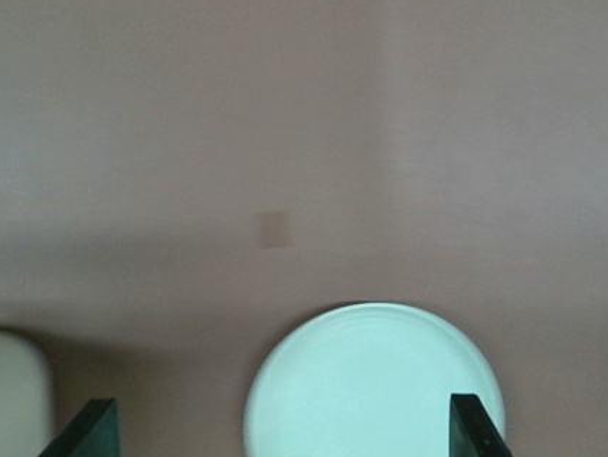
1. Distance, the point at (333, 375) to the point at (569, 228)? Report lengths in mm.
231 mm
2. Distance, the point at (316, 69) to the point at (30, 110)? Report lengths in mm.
236 mm
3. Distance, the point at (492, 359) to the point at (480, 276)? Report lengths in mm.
71 mm
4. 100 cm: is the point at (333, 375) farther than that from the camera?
no
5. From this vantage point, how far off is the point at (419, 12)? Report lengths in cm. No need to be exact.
45 cm
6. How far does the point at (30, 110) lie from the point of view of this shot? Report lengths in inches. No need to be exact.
18 in
